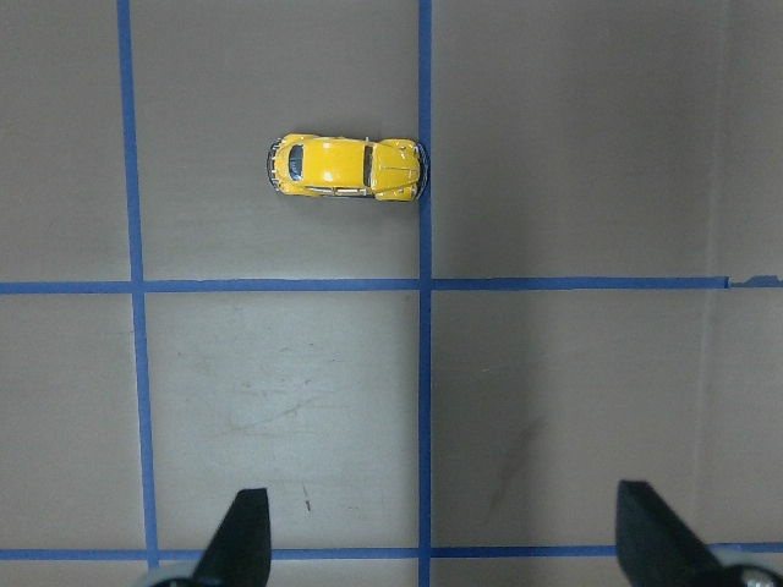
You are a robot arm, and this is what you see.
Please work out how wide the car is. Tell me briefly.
It measures about 4.4 centimetres.
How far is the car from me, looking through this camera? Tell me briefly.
43.2 centimetres from the camera.
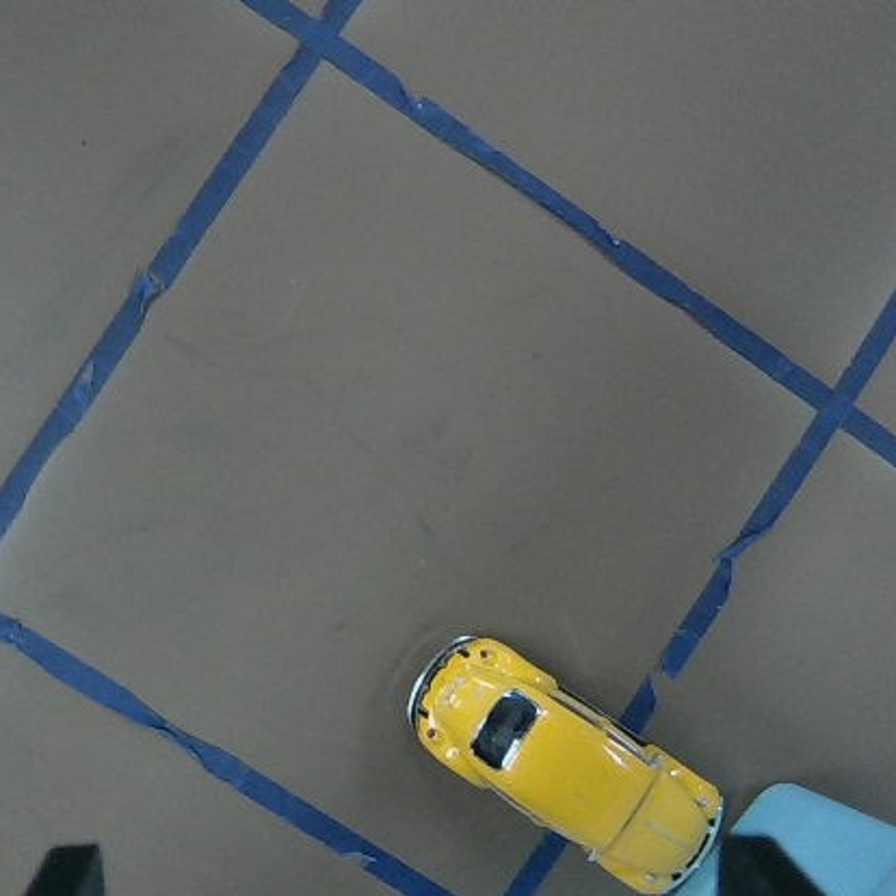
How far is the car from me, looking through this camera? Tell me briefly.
34.5 centimetres from the camera.
